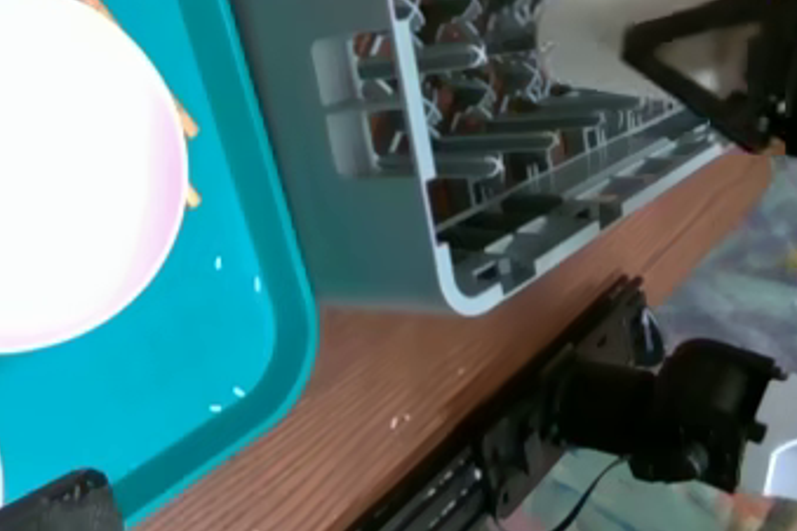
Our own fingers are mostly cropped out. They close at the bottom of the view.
jaw tip to the teal tray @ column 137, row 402 distance (cm) = 28.1
